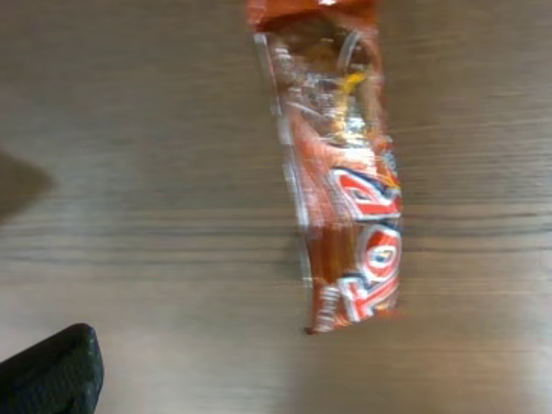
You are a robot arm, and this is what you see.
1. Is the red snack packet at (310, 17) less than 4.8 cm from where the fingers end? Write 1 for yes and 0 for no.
0
